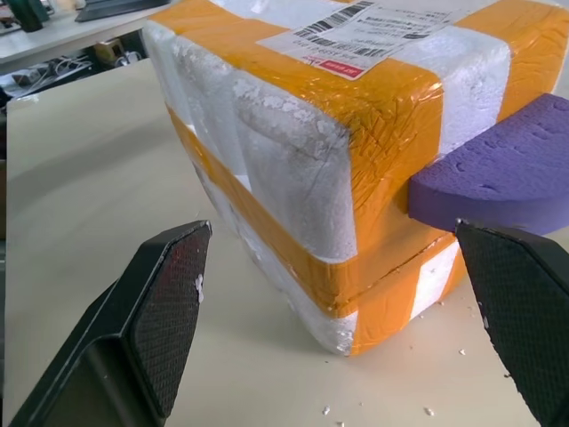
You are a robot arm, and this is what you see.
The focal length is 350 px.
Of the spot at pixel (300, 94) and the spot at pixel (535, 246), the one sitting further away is the spot at pixel (300, 94).
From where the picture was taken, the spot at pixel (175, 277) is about 3.0 inches away.
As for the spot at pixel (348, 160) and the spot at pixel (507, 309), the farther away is the spot at pixel (348, 160).
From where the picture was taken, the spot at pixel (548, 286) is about 2.6 inches away.
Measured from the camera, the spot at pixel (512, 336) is 3.0 inches away.
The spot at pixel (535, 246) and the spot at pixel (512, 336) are 0.8 inches apart.
